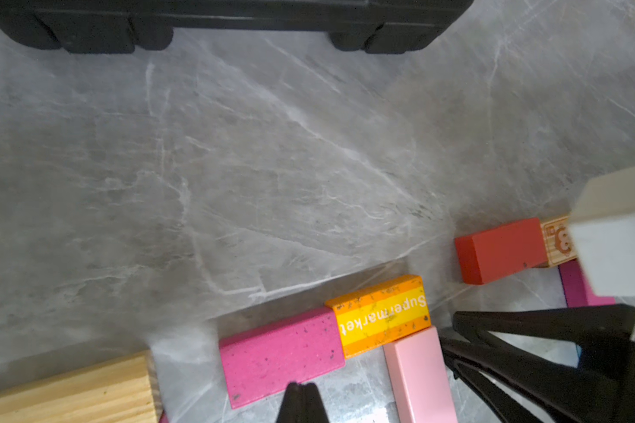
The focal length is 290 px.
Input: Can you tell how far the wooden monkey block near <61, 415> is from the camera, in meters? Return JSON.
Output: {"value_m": 0.118}
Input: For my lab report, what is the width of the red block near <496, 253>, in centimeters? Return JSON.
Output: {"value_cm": 3.0}
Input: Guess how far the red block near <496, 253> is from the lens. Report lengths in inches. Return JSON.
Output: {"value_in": 7.4}
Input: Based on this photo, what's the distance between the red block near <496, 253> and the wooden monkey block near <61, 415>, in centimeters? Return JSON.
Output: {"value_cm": 24.1}
